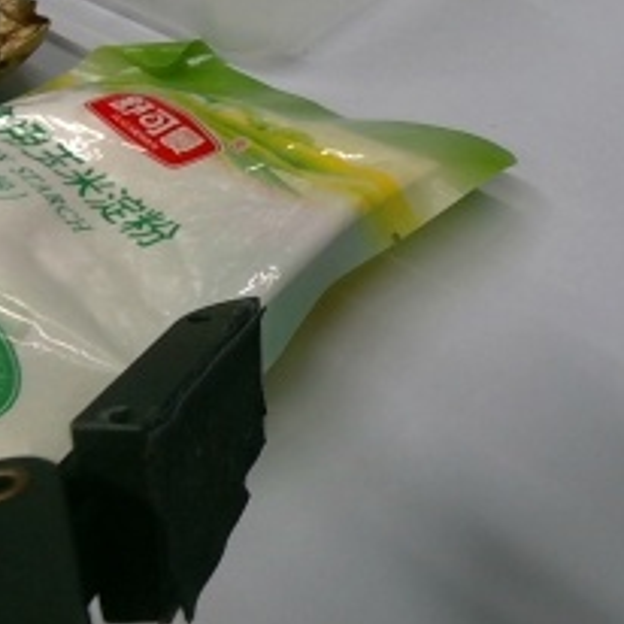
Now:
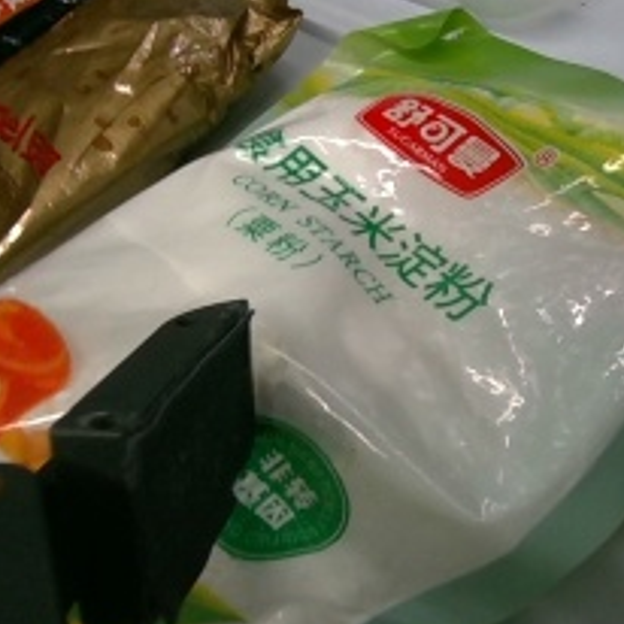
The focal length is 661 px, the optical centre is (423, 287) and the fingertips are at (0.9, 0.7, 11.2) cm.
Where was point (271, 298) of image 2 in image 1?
out of view
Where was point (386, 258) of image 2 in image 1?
[91, 203]
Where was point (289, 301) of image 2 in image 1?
out of view
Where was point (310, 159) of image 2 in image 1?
[37, 130]
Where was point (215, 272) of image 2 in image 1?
out of view
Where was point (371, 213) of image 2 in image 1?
[85, 172]
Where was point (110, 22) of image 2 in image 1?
out of view
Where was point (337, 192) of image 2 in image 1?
[58, 155]
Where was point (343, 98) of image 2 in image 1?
[78, 92]
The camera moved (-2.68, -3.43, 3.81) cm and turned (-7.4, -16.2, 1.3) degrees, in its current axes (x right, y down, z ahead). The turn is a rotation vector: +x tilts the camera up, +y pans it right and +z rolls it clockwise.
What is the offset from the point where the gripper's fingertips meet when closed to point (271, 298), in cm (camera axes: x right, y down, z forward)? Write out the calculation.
In image 1: out of view, so can't triangulate
Estimated depth ≈ 12.3 cm
Right of the camera = (x - centre x) * depth / focal length = (271 - 423) * 12.3 / 661 = -2.8 cm
Down from the camera = (y - centre y) * depth / focal length = (298 - 287) * 12.3 / 661 = 0.2 cm
From the fingertips = (right, down, depth) - fingertips = (-2.8, 0.2, 12.3) - (0.9, 0.7, 11.2) = (-3.7, -0.5, 1.1) cm
Between the fingers? maybe
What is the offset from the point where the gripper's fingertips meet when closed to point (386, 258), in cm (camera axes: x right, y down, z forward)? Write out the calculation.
In image 1: (91, 203)
Lens distortion: small
With the camera's turn undone = (91, 203) rotated by (7.4, 16.2, -1.3) degrees = (294, 131)
Parallax in y = 131 - 258 = -127 px
Pixels from centre = 131 - 287 = -156 px
Depth = (focal length * move down - pixels from centre * move ahead) / parallax = (661 * (-3.43) - (-156) * 3.81) / (-127) = (-2267.23 - (-594.36)) / (-127) = -1672.87 / (-127) = 13.2 cm
Right of the camera = (x - centre x) * depth / focal length = (386 - 423) * 13.2 / 661 = -0.7 cm
Down from the camera = (y - centre y) * depth / focal length = (258 - 287) * 13.2 / 661 = -0.6 cm
From the fingertips = (right, down, depth) - fingertips = (-0.7, -0.6, 13.2) - (0.9, 0.7, 11.2) = (-1.6, -1.3, 2.0) cm
Between the fingers? no
